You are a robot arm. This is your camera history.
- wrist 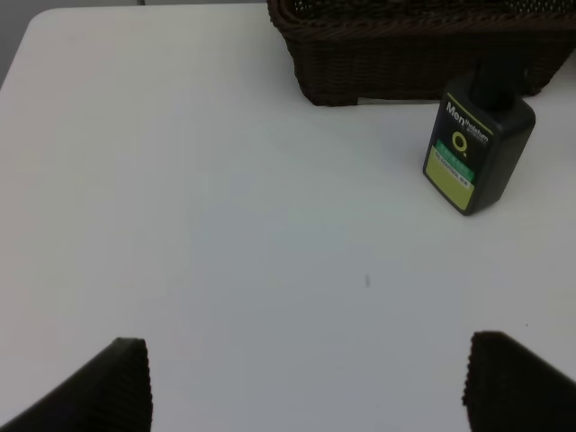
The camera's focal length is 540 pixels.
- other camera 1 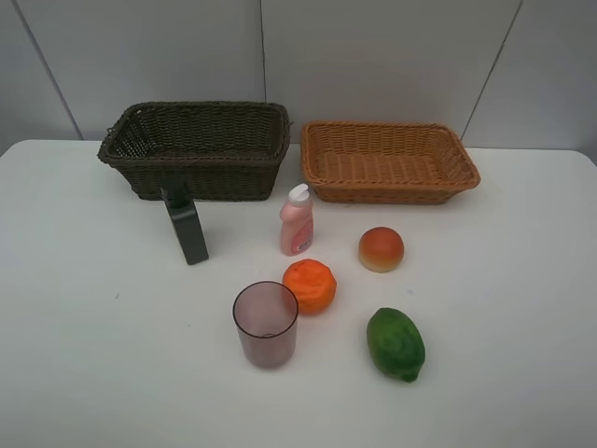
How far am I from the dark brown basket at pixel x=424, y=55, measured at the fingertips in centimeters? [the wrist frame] That's about 39.8 cm.
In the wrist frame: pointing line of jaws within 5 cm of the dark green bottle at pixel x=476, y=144 No.
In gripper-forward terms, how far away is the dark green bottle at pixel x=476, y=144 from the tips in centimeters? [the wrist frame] Around 26.9 cm to go.
